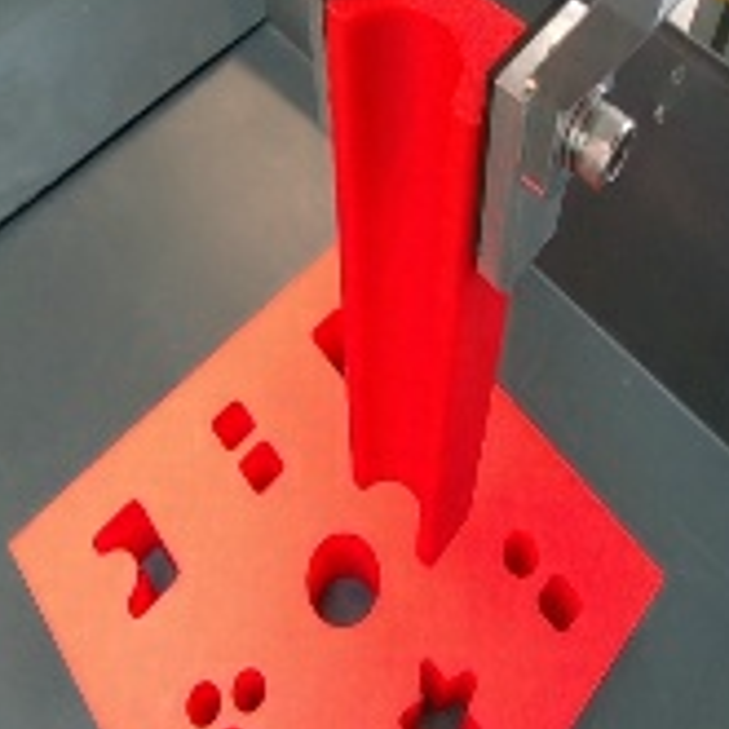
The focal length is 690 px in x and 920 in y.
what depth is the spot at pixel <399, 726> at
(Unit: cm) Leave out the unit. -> 31.1
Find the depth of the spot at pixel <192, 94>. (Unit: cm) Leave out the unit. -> 53.5
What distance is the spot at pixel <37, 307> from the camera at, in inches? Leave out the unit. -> 18.0
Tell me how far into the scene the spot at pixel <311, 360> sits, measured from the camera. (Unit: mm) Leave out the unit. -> 385
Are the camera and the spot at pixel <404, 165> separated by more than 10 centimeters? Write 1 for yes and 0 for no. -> 1
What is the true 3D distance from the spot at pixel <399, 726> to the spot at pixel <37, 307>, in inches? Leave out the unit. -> 12.2
